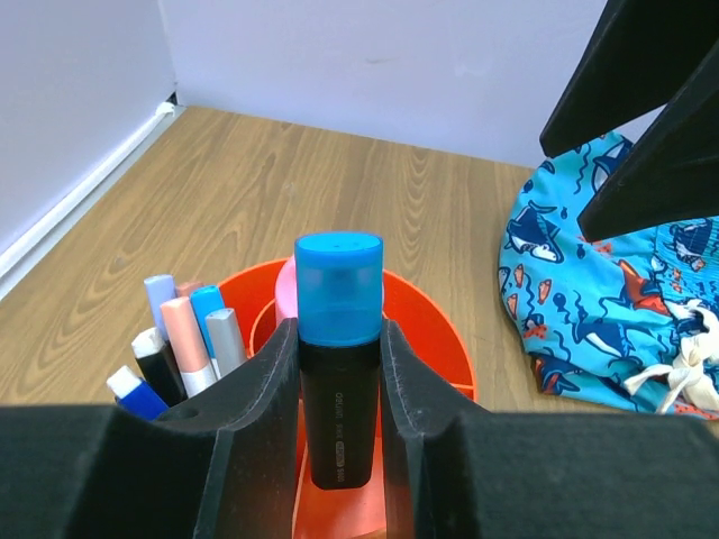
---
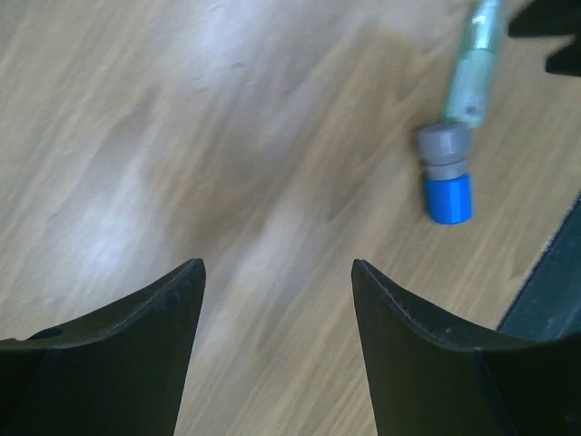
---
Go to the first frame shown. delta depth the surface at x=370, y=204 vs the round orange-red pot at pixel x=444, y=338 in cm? 21.0
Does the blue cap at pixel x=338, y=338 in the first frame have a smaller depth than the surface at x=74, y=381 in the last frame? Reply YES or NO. NO
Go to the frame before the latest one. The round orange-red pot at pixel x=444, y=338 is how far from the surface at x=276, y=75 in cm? 44.9
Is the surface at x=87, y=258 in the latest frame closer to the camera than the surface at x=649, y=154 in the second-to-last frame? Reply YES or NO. NO
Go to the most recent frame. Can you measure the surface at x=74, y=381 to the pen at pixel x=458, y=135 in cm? 22.4
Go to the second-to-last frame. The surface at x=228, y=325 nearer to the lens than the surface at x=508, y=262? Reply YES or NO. YES
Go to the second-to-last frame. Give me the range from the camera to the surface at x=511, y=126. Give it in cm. 54.7
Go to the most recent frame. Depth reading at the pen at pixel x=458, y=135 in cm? 21.7
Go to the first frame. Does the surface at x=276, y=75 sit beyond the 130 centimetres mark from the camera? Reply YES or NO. NO
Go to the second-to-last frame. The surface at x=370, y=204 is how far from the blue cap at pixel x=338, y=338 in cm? 33.1
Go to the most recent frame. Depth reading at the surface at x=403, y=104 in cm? 23.7
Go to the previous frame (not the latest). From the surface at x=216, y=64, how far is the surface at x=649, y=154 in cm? 54.6
